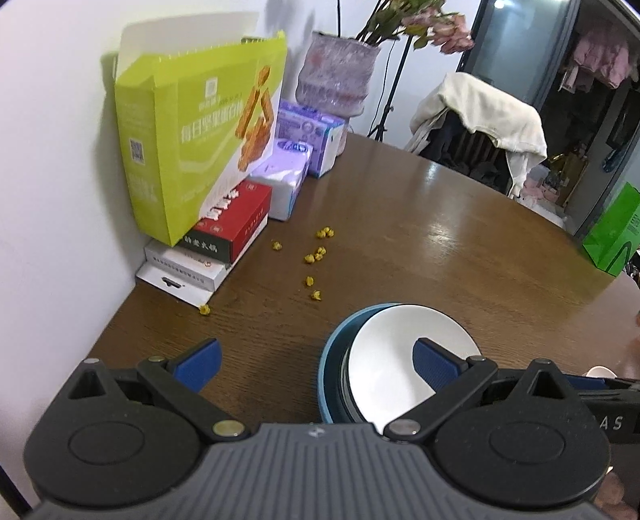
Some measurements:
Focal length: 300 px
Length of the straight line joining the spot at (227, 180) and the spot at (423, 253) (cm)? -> The distance is about 29.8cm.
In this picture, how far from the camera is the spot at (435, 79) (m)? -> That's 1.505m.
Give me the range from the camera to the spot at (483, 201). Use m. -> Estimated at 0.644m.
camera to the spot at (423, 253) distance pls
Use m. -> Depth: 0.440m.
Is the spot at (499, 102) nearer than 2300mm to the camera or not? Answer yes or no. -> Yes.
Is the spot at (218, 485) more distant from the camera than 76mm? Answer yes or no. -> No.
